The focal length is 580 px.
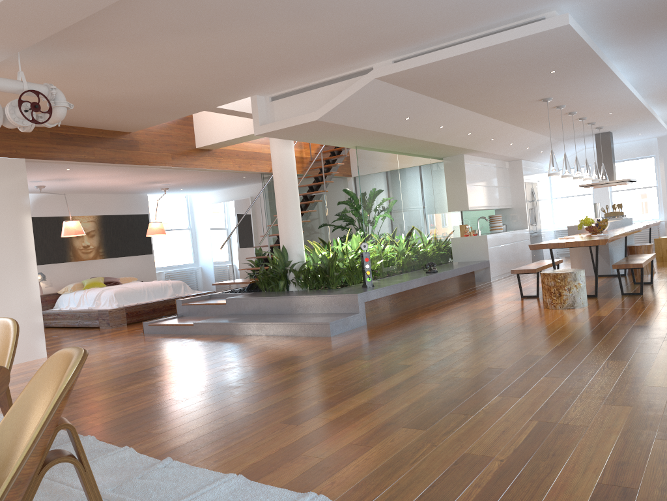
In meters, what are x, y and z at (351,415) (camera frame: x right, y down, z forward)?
(0.10, 0.94, 3.32)

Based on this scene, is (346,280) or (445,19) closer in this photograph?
(445,19)

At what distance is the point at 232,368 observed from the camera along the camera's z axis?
493cm

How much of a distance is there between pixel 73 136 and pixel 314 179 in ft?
16.7

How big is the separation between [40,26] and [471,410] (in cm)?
368

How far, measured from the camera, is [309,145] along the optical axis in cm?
1094

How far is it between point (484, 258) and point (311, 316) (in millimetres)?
4580

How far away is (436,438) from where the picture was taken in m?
2.81

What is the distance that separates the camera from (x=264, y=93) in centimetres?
646

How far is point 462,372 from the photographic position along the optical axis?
13.2 feet

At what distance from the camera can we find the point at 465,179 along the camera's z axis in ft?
33.5

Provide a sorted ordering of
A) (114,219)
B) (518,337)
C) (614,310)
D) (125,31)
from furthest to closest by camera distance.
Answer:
1. (114,219)
2. (614,310)
3. (518,337)
4. (125,31)

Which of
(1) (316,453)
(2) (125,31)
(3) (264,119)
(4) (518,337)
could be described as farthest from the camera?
(3) (264,119)

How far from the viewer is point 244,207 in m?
12.5

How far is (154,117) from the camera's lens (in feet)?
23.1

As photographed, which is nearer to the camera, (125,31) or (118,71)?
(125,31)

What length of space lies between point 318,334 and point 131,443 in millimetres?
3080

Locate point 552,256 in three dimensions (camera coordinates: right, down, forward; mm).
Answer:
(2725, 69, 7180)

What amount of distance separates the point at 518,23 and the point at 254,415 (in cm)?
387

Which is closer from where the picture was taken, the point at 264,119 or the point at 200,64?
the point at 200,64

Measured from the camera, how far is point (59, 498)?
2538mm

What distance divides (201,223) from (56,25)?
9.64 metres

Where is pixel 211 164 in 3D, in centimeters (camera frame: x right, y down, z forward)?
(-189, -132, 892)
